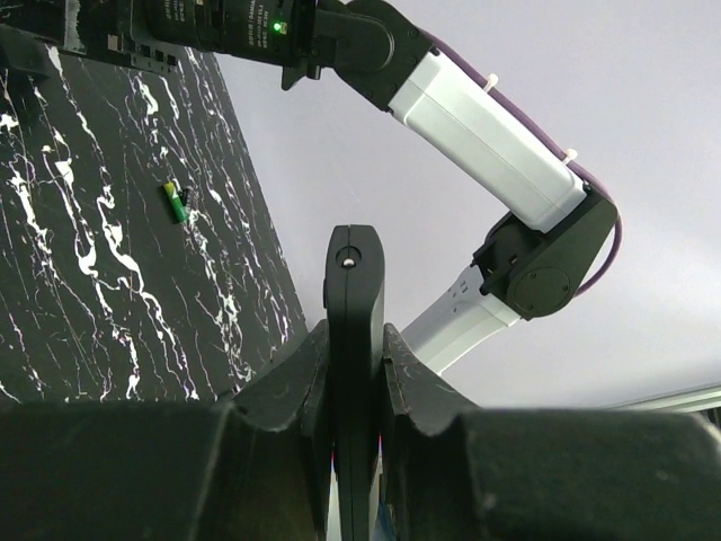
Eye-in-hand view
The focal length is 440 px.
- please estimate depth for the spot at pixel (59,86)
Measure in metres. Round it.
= 0.36
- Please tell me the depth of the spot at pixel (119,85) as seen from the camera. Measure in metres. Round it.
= 0.45
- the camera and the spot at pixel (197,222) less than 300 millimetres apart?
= No
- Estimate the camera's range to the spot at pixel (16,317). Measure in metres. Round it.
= 0.27
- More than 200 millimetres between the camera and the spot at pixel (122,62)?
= Yes
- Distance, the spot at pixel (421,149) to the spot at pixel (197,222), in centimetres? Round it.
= 43
